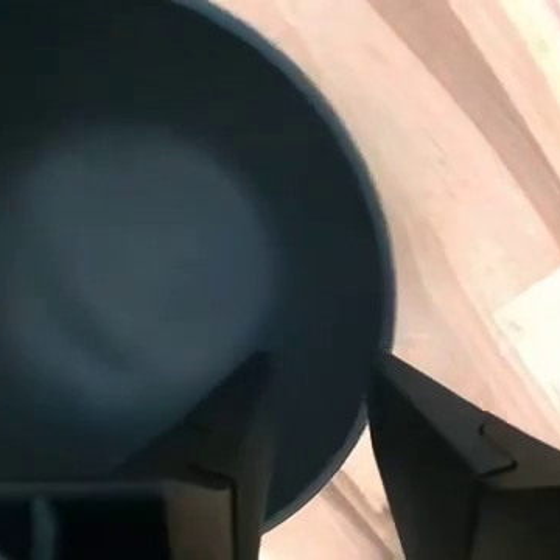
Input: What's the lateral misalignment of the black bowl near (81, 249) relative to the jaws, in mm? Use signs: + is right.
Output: -79
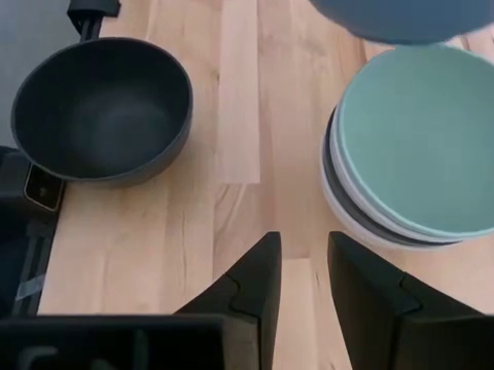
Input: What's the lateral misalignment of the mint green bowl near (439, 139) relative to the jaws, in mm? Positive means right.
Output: 124
